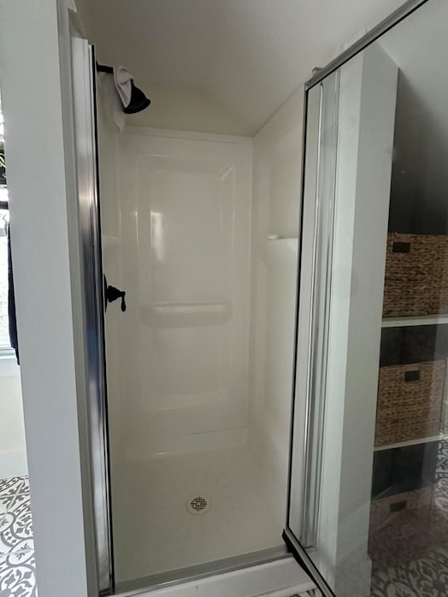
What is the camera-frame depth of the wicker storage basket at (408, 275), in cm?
103.9
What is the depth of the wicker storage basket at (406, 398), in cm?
107.6
